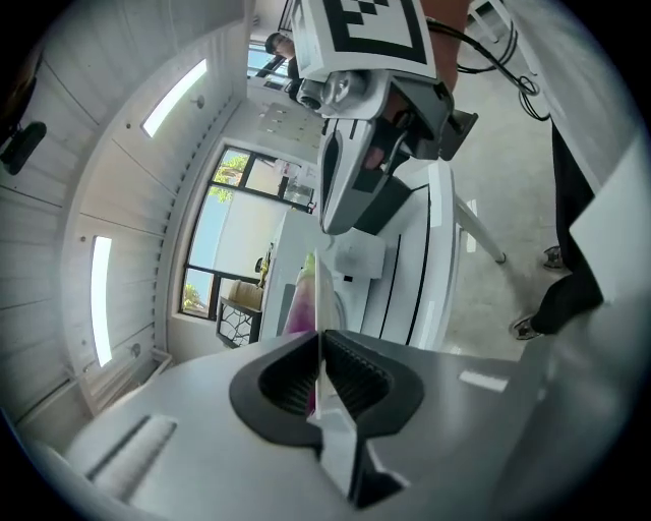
- Checking: how far is the spot at pixel (188,320) from my camera right now?
A: 2.0 m
B: 0.9 m
C: 0.4 m
D: 4.3 m
- A
- hey which is further back, the spot at pixel (390,215) or the spot at pixel (241,216)
A: the spot at pixel (390,215)
B: the spot at pixel (241,216)
- B
- What distance is there between the spot at pixel (188,320) and the spot at pixel (241,216)?
A: 3.1 m
B: 2.1 m
- B
- From the viewpoint of this shot, is the spot at pixel (220,288) under 1.5 m away?
A: No
B: Yes
- A
- Which of the spot at pixel (233,347) and the spot at pixel (290,135) is at the front, depth-wise?
A: the spot at pixel (233,347)
B: the spot at pixel (290,135)
- A
- I'm checking: the spot at pixel (353,274) further than 0.64 m from the camera?
A: Yes
B: No
- B
